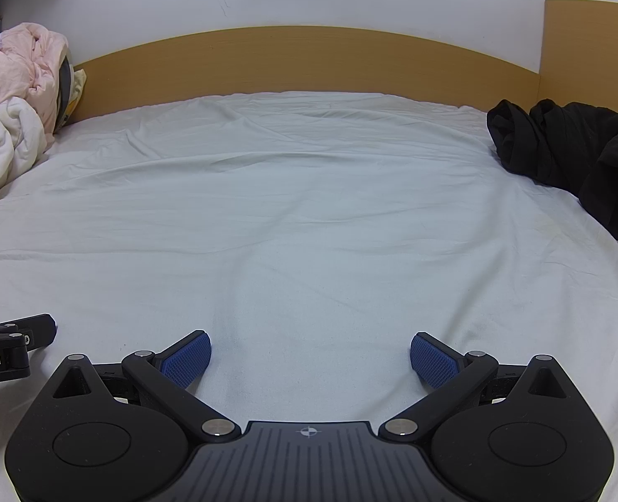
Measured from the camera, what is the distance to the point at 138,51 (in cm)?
71.5

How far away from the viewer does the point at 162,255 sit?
7.98 inches

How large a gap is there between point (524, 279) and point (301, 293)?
6.17 inches

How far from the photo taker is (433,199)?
0.28m

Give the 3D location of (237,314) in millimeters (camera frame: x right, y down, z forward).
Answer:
(-37, 33, 158)

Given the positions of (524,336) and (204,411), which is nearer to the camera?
(204,411)

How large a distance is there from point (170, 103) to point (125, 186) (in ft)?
2.16

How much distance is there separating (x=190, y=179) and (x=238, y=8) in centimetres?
75.9

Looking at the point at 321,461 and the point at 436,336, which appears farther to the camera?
the point at 436,336

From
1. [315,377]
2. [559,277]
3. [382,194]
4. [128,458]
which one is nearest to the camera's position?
[128,458]

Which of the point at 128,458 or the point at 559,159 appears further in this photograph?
the point at 559,159

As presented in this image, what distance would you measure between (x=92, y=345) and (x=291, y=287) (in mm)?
121

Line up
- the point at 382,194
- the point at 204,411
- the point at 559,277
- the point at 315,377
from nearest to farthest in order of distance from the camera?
the point at 204,411 → the point at 315,377 → the point at 559,277 → the point at 382,194

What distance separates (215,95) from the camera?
0.81 m

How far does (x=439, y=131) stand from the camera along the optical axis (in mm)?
497

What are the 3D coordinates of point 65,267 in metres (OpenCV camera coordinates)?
(-0.194, 0.010, 0.191)

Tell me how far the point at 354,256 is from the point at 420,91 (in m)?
0.82

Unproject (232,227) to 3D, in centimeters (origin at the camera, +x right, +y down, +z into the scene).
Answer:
(-5.8, -1.8, 23.2)

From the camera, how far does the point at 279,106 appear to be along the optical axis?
638mm

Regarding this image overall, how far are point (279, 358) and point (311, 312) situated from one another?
33 millimetres

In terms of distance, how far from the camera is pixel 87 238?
0.735 ft

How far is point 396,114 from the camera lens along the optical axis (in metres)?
0.58

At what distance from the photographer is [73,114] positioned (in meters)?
0.79
